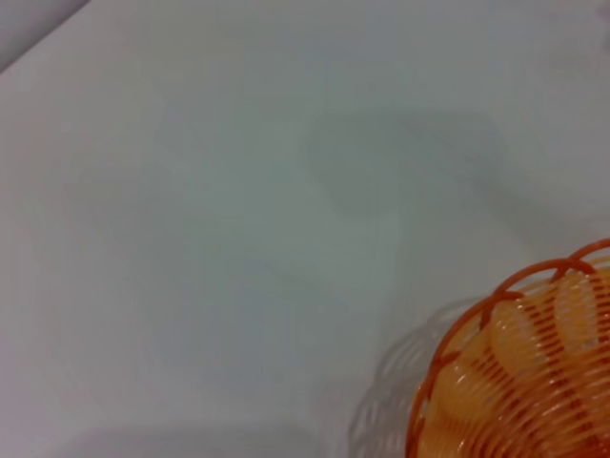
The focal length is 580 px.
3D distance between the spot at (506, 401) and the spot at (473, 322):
0.04 metres.
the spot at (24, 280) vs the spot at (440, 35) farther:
The spot at (440, 35).
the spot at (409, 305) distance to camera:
0.25 metres.
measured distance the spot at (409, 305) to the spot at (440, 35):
0.17 metres.
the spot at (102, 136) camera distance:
0.30 metres.
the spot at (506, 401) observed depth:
0.21 metres.
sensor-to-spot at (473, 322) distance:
0.20 metres.
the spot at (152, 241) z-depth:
0.27 metres.
